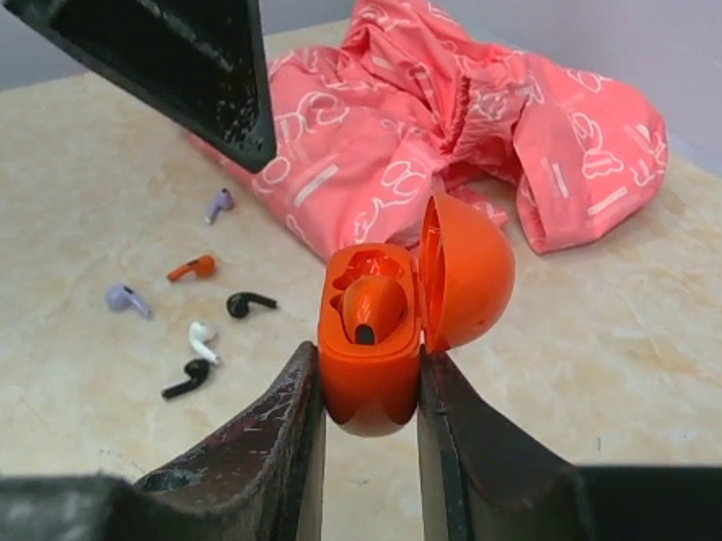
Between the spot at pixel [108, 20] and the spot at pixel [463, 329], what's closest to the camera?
The spot at pixel [463, 329]

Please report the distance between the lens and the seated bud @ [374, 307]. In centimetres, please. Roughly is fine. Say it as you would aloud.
Twelve centimetres

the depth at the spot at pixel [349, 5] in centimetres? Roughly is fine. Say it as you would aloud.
Eighty-seven centimetres

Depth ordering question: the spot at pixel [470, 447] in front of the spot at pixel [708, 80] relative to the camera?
Yes

